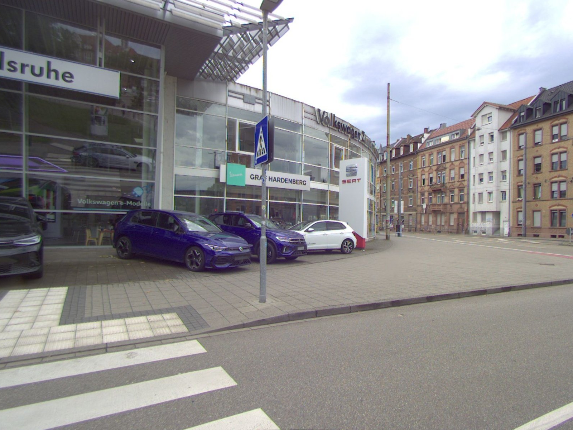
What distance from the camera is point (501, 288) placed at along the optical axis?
831 cm

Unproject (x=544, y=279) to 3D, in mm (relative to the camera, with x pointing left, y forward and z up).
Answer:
(-7114, 9397, -1706)

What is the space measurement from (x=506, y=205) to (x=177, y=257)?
50.5 metres

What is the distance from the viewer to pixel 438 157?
6115 centimetres

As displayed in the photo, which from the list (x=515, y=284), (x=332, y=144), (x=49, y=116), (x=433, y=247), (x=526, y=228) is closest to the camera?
(x=515, y=284)

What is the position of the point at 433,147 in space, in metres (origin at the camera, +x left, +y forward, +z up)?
(-26.16, 61.75, 11.55)

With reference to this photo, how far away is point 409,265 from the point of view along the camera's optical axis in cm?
1122

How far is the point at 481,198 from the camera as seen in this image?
166 feet

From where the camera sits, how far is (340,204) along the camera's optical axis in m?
19.0

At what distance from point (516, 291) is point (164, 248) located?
8.66m

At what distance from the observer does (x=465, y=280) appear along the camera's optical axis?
8.64 meters

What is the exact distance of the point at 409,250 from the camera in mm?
17088

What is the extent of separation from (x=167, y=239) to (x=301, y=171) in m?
12.5

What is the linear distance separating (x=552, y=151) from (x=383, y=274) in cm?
4478

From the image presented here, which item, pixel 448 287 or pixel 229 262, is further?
pixel 229 262

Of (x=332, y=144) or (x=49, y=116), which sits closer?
(x=332, y=144)

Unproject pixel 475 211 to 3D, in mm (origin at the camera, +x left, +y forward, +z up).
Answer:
(-28747, 52397, 538)

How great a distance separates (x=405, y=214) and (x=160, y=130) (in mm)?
61935

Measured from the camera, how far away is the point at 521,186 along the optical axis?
44.3m

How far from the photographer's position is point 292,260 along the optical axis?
11.5 meters

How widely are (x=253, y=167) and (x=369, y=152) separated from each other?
70.8 feet

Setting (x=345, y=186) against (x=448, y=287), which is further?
(x=345, y=186)

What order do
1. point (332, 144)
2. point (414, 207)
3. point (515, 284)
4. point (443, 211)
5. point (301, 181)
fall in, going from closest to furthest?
point (515, 284), point (301, 181), point (332, 144), point (443, 211), point (414, 207)
